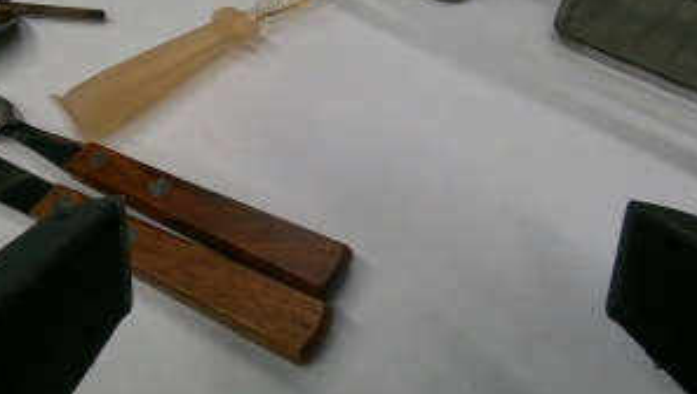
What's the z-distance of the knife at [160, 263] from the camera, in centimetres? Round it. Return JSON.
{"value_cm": 13}
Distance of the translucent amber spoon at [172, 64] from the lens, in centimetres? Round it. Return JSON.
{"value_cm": 19}
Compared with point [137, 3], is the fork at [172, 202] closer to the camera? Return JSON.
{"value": true}
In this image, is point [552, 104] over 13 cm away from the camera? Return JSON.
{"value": true}
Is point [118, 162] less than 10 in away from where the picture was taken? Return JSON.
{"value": true}
